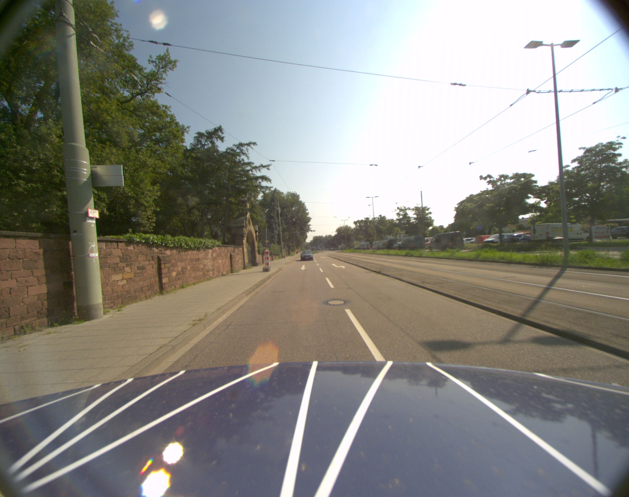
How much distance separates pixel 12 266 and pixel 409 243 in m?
43.3

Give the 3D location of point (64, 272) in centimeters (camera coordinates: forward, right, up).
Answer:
(495, -562, -49)

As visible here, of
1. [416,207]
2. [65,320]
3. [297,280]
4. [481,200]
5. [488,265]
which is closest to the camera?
[65,320]

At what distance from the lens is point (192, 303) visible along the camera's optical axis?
22.6 feet

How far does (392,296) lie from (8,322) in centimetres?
871

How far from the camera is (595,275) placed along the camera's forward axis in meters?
7.90

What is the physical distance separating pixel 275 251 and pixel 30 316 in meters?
29.2

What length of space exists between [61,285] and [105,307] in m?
1.24

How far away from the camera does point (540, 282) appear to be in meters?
7.52

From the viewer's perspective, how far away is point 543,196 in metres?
21.9

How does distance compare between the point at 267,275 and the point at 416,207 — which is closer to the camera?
the point at 267,275

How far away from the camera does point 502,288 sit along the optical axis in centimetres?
711

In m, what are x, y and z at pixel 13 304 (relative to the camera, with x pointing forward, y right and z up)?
(4.06, -5.56, -0.98)

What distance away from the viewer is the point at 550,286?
6.86 metres

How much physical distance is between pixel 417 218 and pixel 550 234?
1967cm

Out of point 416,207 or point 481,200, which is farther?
point 416,207

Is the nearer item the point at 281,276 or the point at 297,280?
the point at 297,280

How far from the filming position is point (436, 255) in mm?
19248

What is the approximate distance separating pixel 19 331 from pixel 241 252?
13599 mm

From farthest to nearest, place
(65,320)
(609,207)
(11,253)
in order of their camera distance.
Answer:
1. (609,207)
2. (65,320)
3. (11,253)

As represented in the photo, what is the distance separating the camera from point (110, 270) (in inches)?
239

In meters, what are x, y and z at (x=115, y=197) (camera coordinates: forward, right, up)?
(11.98, -10.84, 2.91)

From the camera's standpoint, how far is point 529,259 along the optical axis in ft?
37.5
